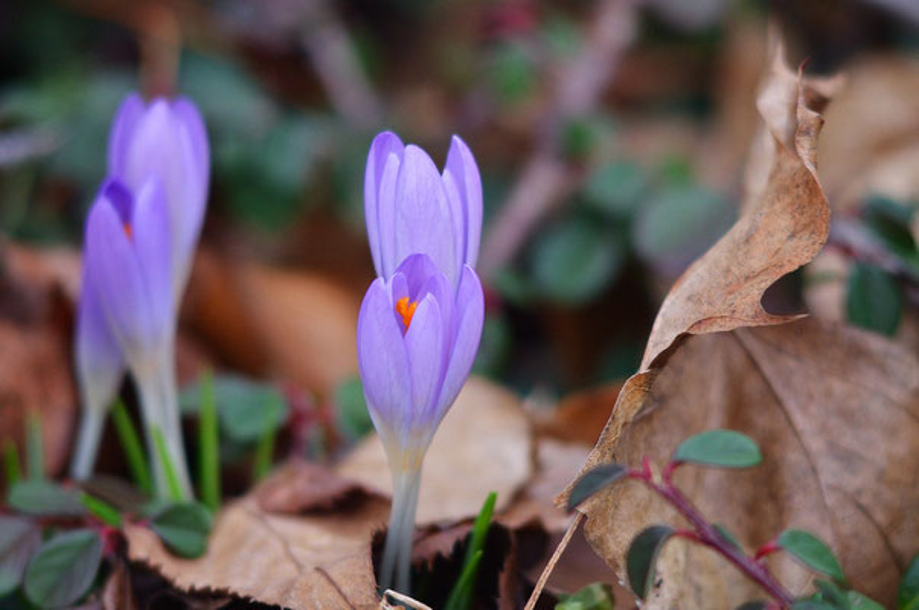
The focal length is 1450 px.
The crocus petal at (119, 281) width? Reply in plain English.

1.1 cm

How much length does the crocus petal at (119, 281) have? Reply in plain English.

That's around 3.4 cm.

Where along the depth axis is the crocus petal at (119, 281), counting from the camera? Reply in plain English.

29.0 cm from the camera.

